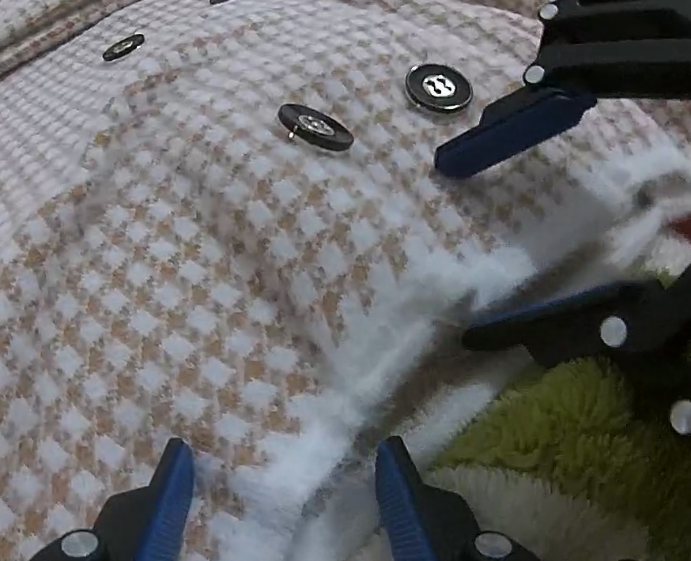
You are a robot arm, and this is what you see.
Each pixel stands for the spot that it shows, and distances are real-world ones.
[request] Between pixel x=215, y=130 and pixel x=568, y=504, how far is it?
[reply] 152 mm
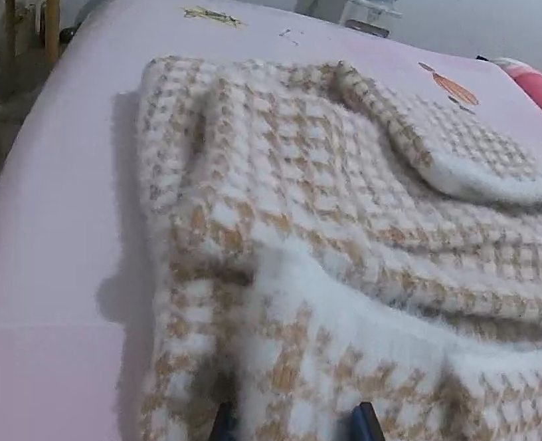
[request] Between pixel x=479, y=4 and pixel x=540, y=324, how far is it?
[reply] 1976 mm
